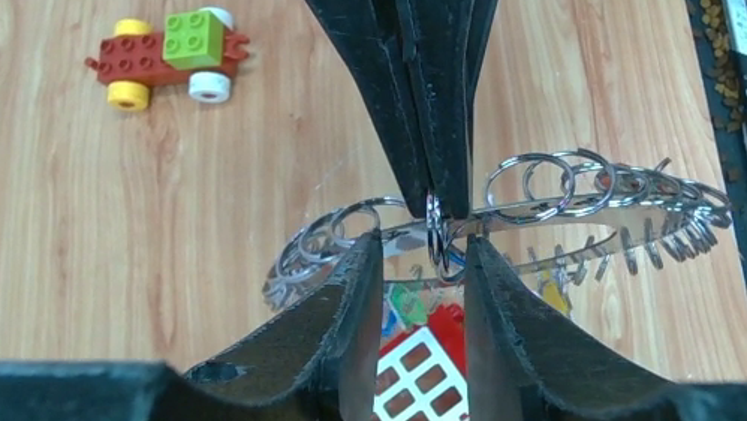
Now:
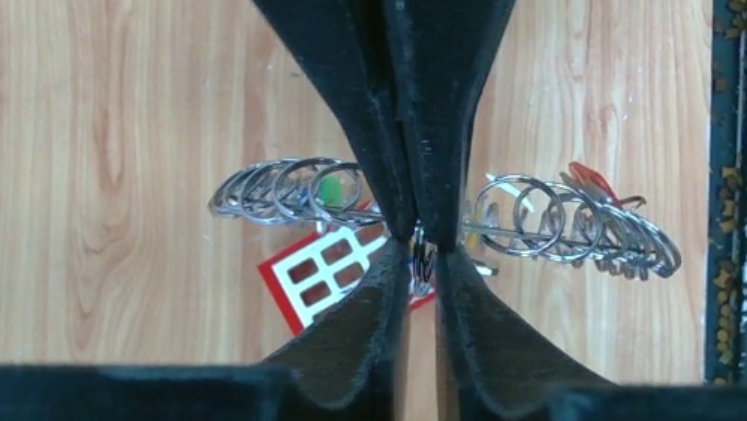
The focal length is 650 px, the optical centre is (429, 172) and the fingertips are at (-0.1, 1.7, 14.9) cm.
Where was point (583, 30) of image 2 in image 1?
[591, 142]
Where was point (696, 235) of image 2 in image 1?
[742, 322]
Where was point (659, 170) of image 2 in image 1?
[690, 262]
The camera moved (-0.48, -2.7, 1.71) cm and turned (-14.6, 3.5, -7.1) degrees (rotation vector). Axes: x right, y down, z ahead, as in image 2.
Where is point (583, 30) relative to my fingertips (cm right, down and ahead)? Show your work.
Match in image 1: (591, 142)
Lens distortion: small
Corrected for the turn = (591, 142) rotated by (14.6, -3.5, 7.1) degrees = (568, -9)
Parallax in y = -9 - 30 = -39 px
Pixels from centre = -9 - 172 = -181 px
Depth = (focal length * move down - pixels from centre * move ahead) / parallax = (650 * (-2.7) - (-181) * 1.71) / (-39) = (-1755 - (-309.51)) / (-39) = -1445.49 / (-39) = 37.1 cm
Right of the camera = (x - centre x) * depth / focal length = (583 - 429) * 37.1 / 650 = 8.8 cm
Down from the camera = (y - centre y) * depth / focal length = (30 - 172) * 37.1 / 650 = -8.1 cm
From the fingertips = (right, down, depth) - fingertips = (8.8, -8.1, 37.1) - (-0.1, 1.7, 14.9) = (8.9, -9.8, 22.2) cm
Is that point where the fingertips would close? no
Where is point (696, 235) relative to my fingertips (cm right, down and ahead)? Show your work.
Match in image 1: (742, 322)
Lens distortion: small
Corrected for the turn = (742, 322) rotated by (14.6, -3.5, 7.1) degrees = (676, 185)
Parallax in y = 185 - 235 = -50 px
Pixels from centre = 185 - 172 = 13 px
Depth = (focal length * move down - pixels from centre * move ahead) / parallax = (650 * (-2.7) - 13 * 1.71) / (-50) = (-1755 - 22.23) / (-50) = -1777.23 / (-50) = 35.5 cm
Right of the camera ~ 14.8 cm
Down from the camera ~ 3.5 cm
From the fingertips = (right, down, depth) - fingertips = (14.8, 3.5, 35.5) - (-0.1, 1.7, 14.9) = (14.9, 1.8, 20.6) cm
Is that point where the fingertips would close? no
